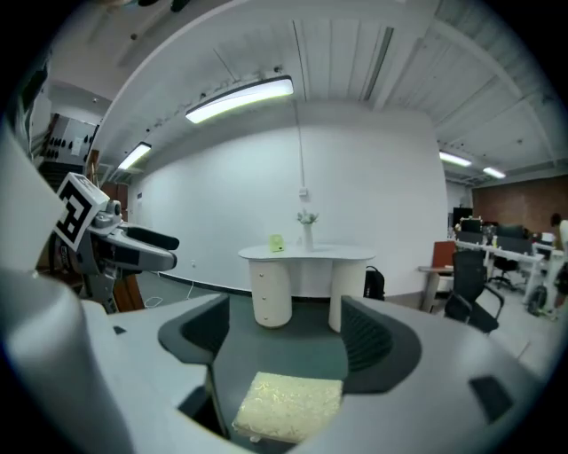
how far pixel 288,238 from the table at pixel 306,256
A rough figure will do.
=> 56 cm
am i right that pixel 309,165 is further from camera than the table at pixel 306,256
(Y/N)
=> Y
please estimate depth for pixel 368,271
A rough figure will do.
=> 118 cm
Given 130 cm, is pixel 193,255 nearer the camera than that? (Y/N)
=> N
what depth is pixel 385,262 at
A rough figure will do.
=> 131 cm
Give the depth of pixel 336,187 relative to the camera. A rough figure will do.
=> 137 cm
